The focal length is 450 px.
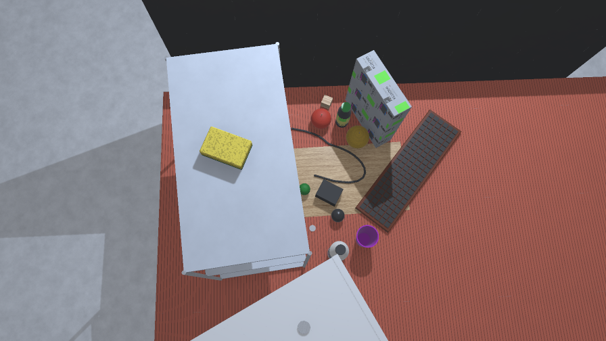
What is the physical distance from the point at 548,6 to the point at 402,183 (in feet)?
2.564

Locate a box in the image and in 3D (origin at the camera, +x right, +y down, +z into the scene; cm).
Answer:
[329, 193], at (8.3, 7.2, 142.2)

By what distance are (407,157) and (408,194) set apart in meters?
0.124

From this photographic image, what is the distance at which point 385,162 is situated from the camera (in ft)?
4.892

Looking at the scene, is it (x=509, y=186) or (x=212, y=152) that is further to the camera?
(x=509, y=186)

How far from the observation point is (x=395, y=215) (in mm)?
1427

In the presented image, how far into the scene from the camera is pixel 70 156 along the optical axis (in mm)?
2168

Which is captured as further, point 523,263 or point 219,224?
point 523,263

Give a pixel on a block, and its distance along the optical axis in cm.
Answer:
(327, 101), 151.0 cm

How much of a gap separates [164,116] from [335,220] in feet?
2.223

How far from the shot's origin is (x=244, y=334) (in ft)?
2.557

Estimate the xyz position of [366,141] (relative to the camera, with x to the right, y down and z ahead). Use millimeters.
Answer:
(206, -93, 1452)

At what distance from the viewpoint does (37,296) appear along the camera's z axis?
1996mm

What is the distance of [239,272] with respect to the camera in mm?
1375

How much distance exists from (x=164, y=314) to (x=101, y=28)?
1.682 meters

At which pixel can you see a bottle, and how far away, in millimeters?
(338, 249), 1284 millimeters

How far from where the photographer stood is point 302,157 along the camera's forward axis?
58.62 inches

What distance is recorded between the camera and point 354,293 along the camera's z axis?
2.628 ft

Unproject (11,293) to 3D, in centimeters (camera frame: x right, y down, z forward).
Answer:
(-130.5, 54.9, 199.7)

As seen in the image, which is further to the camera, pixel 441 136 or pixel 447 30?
pixel 447 30
